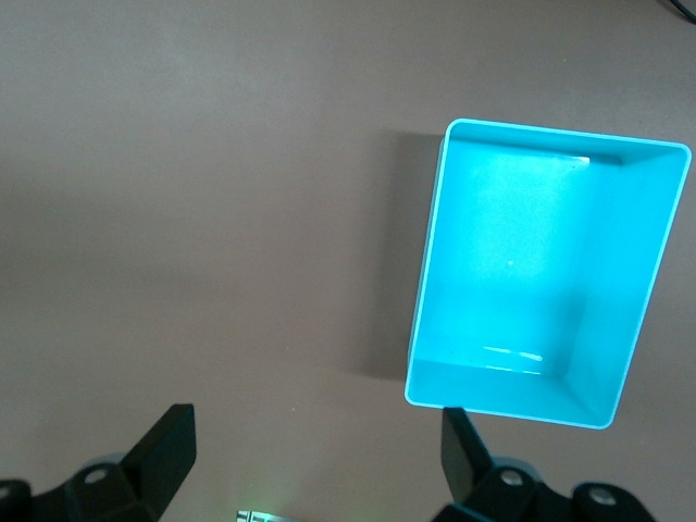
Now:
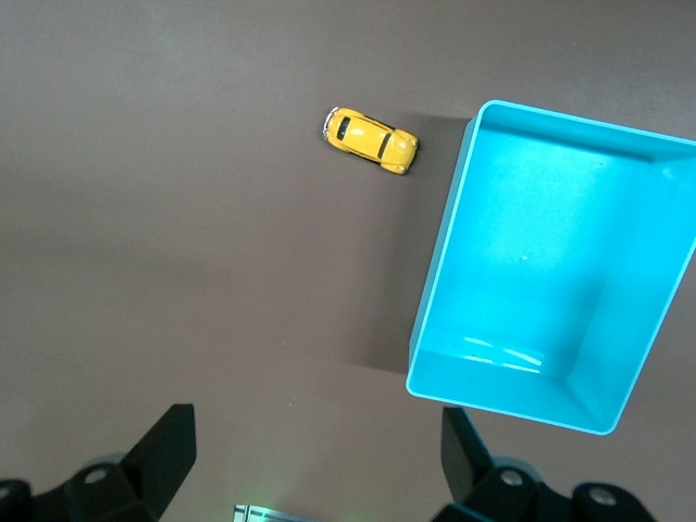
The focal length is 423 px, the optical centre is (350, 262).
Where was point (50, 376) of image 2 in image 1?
[56, 382]
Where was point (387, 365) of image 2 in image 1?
[387, 371]
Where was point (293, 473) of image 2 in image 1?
[295, 478]
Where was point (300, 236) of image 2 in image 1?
[303, 244]
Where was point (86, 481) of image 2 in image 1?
on the gripper
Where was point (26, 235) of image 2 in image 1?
[37, 243]
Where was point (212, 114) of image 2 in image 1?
[220, 127]
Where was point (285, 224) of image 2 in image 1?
[289, 232]
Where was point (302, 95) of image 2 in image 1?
[306, 109]
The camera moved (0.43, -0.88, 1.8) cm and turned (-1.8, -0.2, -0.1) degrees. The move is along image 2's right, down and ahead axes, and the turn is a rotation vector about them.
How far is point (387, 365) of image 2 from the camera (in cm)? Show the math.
In image 1: (387, 371)
Lens distortion: small
With the camera's turn undone = (387, 371) rotated by (1.8, 0.2, 0.1) degrees = (388, 357)
Disparity in y = 357 - 365 = -8 px, too small to triangulate
Estimated depth ≈ 57.9 cm
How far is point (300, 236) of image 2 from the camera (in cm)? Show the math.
In image 1: (303, 244)
Lens distortion: small
With the camera's turn undone = (303, 244) rotated by (1.8, 0.2, 0.1) degrees = (304, 231)
Disparity in y = 231 - 236 = -5 px, too small to triangulate
Estimated depth ≈ 54.0 cm
